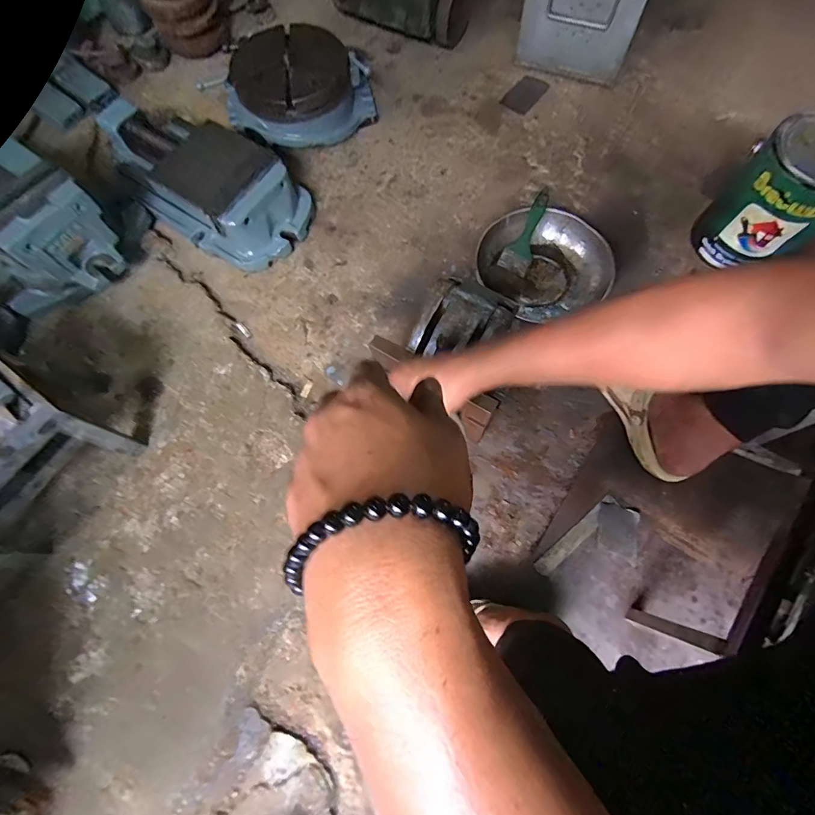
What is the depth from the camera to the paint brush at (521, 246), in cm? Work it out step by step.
Edges: (547, 188), (507, 271)
Actual size across the view ≈ 17.6 cm
Size in pixels = √((547 − 507)² + (271 − 188)²) = 92 px
Focal length ≈ 410 px
Depth = focal length × actual size / size in pixels = 410 × 17.6 / 92 = 78.4 cm
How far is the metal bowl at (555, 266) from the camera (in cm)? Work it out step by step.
Edges: (475, 265), (615, 265)
Actual size across the view ≈ 26.9 cm
Size in pixels = 615 − 475 = 140 px
Depth = focal length × actual size / size in pixels = 410 × 26.9 / 140 = 78.8 cm
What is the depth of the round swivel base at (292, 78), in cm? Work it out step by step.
Edges: (224, 86), (371, 86)
Actual size across the view ≈ 32.6 cm
Size in pixels = 371 − 224 = 147 px
Depth = focal length × actual size / size in pixels = 410 × 32.6 / 147 = 90.9 cm
